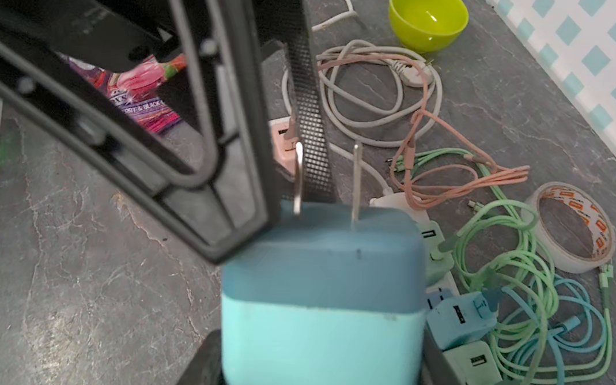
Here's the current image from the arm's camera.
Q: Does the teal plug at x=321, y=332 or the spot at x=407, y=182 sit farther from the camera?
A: It would be the spot at x=407, y=182.
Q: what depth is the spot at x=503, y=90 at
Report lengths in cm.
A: Around 53.3 centimeters.
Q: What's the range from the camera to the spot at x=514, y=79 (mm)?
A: Estimated at 545 millimeters.
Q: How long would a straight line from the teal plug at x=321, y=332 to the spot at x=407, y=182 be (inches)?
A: Estimated: 11.9 inches.
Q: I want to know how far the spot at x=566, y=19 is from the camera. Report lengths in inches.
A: The camera is 21.6 inches from the spot at x=566, y=19.
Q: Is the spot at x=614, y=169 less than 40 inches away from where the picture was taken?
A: yes
